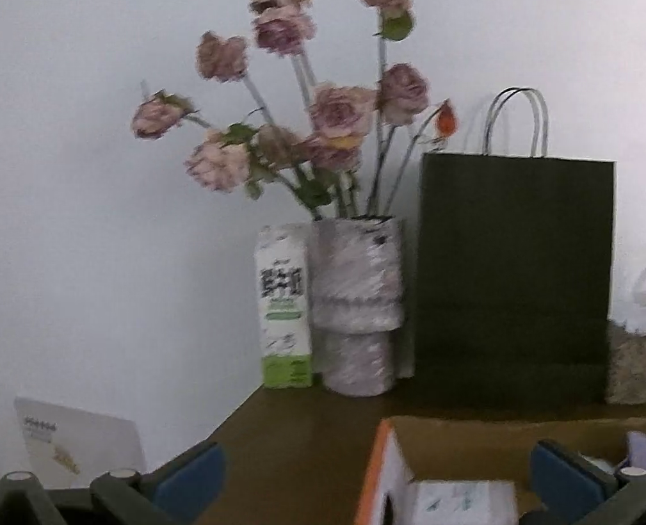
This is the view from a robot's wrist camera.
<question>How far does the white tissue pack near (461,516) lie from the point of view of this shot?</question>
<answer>It's about 11.6 in away.</answer>
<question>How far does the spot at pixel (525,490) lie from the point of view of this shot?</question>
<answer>It's about 14.9 in away.</answer>
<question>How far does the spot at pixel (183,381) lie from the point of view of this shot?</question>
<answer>It's about 33.4 in away.</answer>
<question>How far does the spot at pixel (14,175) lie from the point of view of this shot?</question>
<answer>It's about 36.5 in away.</answer>
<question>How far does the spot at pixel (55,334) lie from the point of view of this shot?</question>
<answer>It's about 36.9 in away.</answer>
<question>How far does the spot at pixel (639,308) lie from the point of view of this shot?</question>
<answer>It's about 22.9 in away.</answer>
